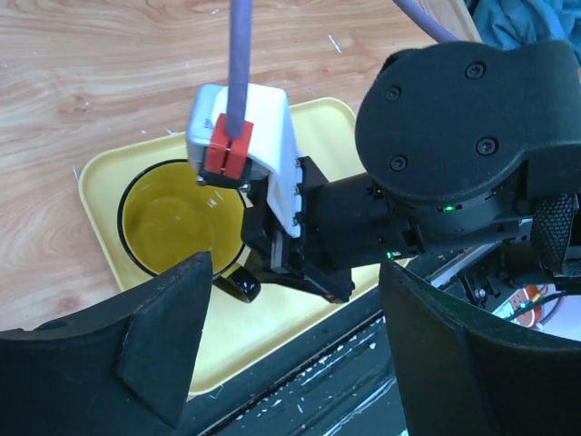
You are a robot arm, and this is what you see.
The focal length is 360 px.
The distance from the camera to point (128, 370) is seventy-eight millimetres.
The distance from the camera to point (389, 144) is one hundred twenty millimetres.
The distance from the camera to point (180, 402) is one hundred fourteen millimetres.
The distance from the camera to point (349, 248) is two hundred two millimetres.
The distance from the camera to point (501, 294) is four hundred eighty-six millimetres.
